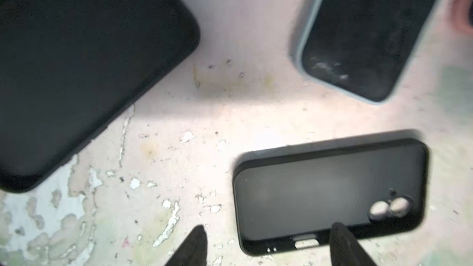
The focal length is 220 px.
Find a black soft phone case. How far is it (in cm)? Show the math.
Pixel: (321, 191)
Endpoints: (234, 207), (427, 177)
Apparent size = sqrt((427 - 234)^2 + (207 - 177)^2) = 195 px
Actual size: about 15.9 cm
Distance = focal length * actual size / apparent size = 220 * 15.9 / 195 = 17.9 cm
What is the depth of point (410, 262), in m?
0.21
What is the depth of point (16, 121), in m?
0.13
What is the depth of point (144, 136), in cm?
14.3
